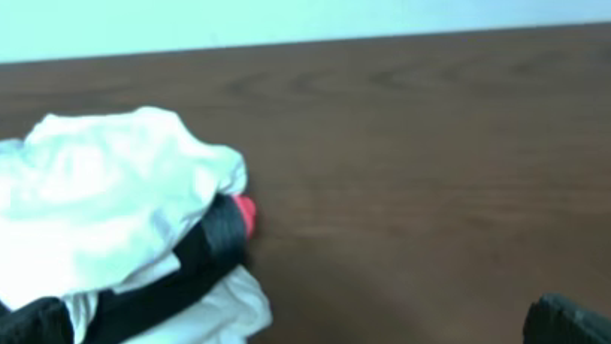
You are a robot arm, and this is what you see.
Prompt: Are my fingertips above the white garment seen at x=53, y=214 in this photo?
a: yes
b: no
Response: b

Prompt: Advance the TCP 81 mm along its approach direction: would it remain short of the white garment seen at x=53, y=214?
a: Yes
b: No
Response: a

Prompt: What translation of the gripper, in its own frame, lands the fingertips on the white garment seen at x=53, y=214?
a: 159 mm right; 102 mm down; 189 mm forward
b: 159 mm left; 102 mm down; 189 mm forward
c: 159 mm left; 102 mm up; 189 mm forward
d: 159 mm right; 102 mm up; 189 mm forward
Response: b

